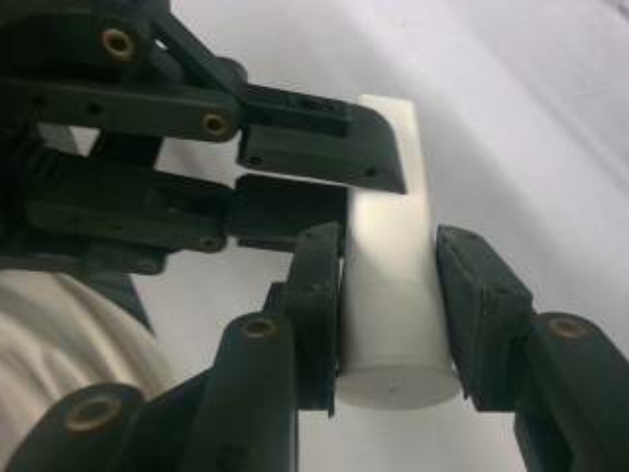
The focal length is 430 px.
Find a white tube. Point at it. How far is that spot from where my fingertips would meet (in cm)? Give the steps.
Where the fingertips would meet: pixel (383, 260), depth ≈ 11.2 cm
White tube: pixel (398, 376), depth ≈ 7.4 cm
Ahead = object depth - fingertip depth = 7.4 - 11.2 = -3.8 cm
Right of the fingertips ≈ 0.0 cm
Down from the fingertips ≈ 1.8 cm
Straight-line distance = sqrt(ahead^2 + right^2 + down^2) = sqrt((-3.8)^2 + 0.0^2 + 1.8^2) = 4.2 cm
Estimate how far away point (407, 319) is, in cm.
7.5
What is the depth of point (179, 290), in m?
0.21
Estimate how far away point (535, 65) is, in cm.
16.9
